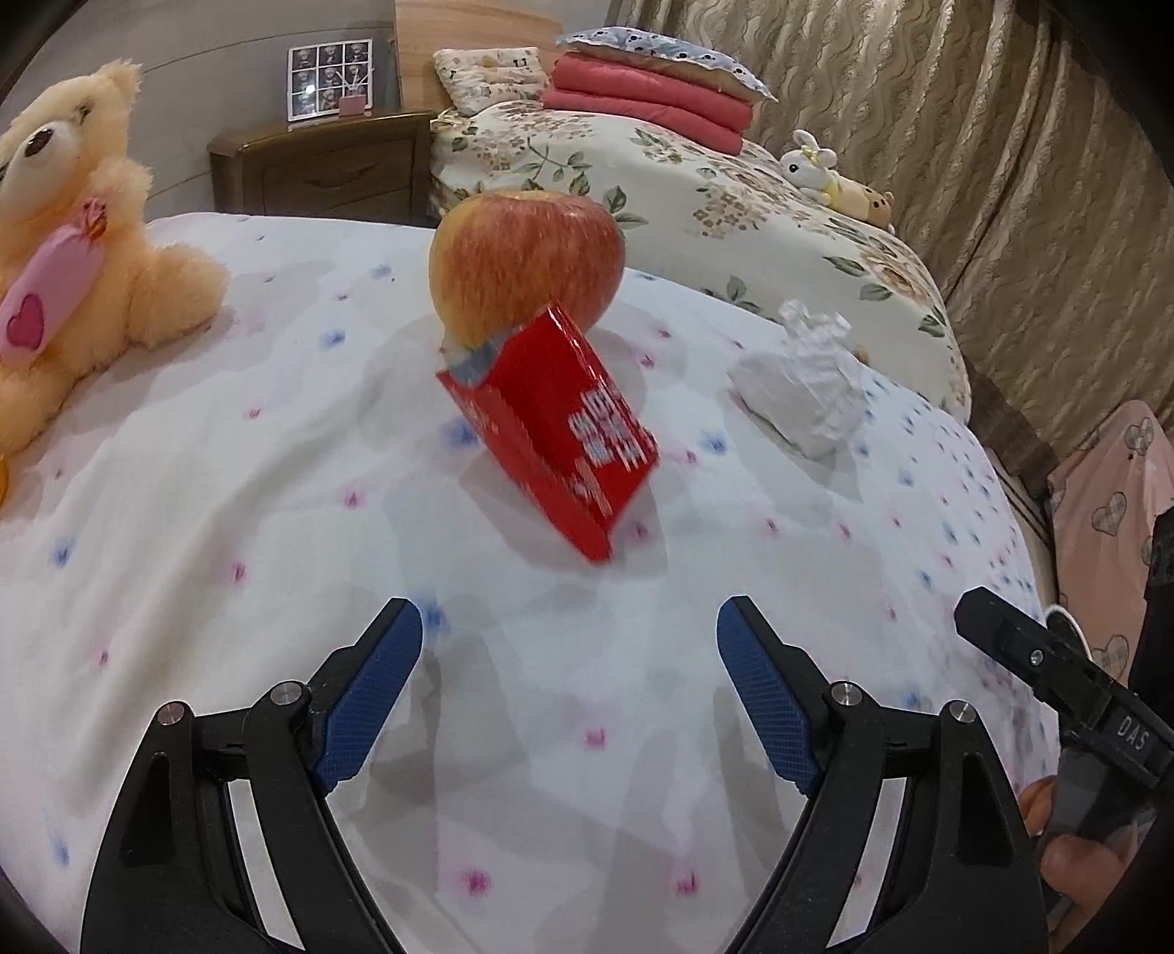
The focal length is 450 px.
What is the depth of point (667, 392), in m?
0.217
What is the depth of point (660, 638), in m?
0.138
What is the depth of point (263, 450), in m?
0.151
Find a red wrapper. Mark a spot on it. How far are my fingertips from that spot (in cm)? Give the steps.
Where the fingertips would meet: at (564, 600), depth ≈ 13.1 cm
Red wrapper: at (548, 412), depth ≈ 13.1 cm
Forward = object depth - fingertip depth = 13.1 - 13.1 = 0.0 cm
Right of the fingertips ≈ -0.5 cm
Down from the fingertips ≈ -5.5 cm
Straight-line distance = sqrt(forward^2 + right^2 + down^2) = sqrt(0.0^2 + (-0.5)^2 + (-5.5)^2) = 5.5 cm
